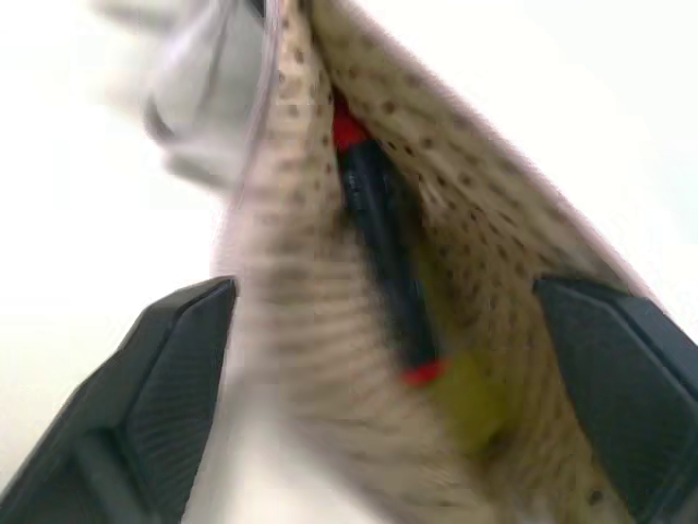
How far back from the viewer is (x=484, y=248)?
0.119m

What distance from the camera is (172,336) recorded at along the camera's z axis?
0.224 feet

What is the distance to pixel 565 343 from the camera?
87 mm

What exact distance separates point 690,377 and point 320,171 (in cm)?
10.1

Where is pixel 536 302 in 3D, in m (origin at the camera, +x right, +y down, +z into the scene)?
(0.047, 0.010, 0.105)

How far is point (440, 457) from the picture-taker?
5.24 inches

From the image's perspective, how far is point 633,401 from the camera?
0.222 feet

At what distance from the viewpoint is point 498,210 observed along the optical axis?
103 mm

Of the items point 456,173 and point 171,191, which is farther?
point 171,191

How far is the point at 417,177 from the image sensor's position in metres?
0.130

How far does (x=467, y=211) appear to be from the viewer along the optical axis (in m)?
0.117

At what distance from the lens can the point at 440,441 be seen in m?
0.135

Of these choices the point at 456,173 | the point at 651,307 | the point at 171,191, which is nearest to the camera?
the point at 651,307

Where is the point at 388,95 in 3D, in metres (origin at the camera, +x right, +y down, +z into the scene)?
(0.012, -0.044, 0.114)

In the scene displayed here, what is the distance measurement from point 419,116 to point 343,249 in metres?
0.053

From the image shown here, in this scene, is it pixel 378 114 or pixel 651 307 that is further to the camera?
pixel 378 114

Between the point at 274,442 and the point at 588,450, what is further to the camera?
the point at 274,442

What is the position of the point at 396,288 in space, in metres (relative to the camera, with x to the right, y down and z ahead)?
(0.017, 0.009, 0.142)

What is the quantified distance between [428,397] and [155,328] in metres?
0.099

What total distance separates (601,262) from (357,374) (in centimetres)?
7.9

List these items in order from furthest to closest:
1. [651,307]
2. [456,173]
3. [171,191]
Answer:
[171,191]
[456,173]
[651,307]

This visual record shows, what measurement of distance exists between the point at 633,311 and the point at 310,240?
0.090 m
